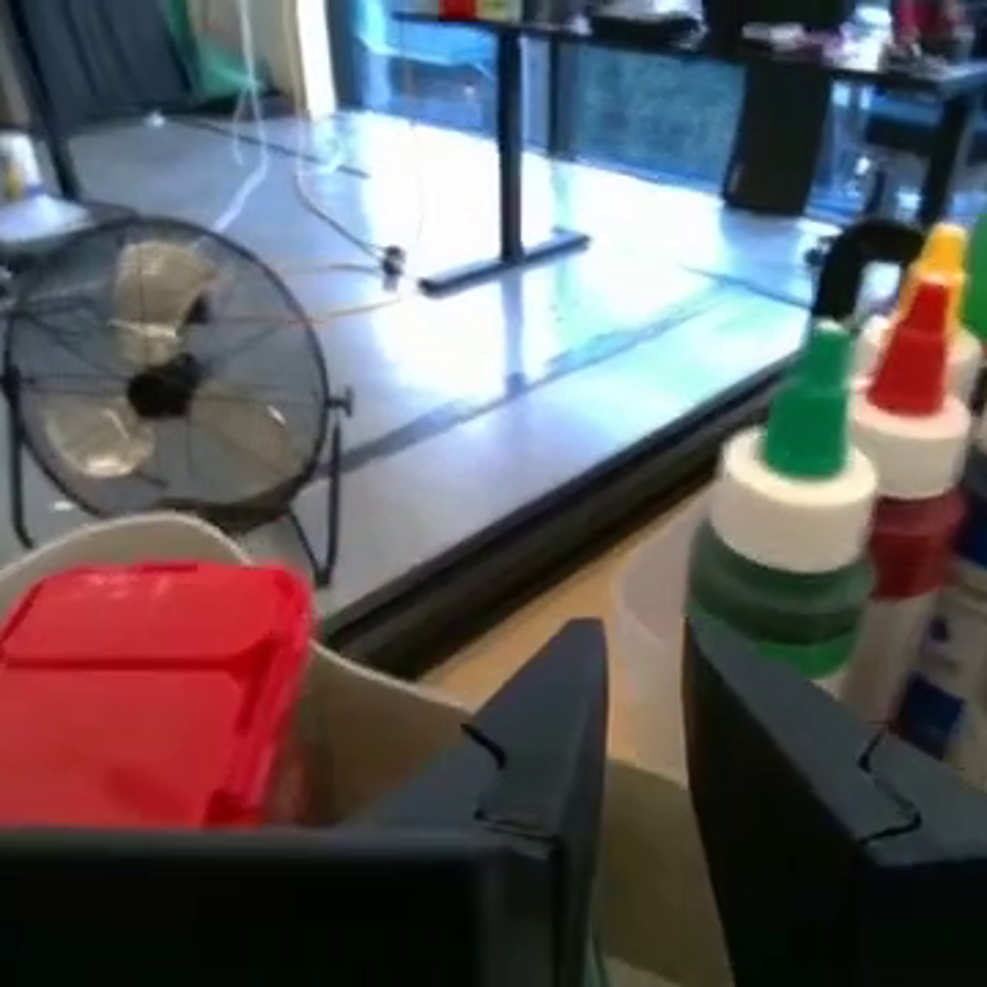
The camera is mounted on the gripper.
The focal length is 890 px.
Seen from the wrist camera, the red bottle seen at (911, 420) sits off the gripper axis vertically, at one centimetre up.
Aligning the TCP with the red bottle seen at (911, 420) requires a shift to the right.
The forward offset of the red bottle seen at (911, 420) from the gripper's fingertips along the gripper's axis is seven centimetres.
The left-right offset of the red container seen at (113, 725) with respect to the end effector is seven centimetres to the left.
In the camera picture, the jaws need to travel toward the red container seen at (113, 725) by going down.
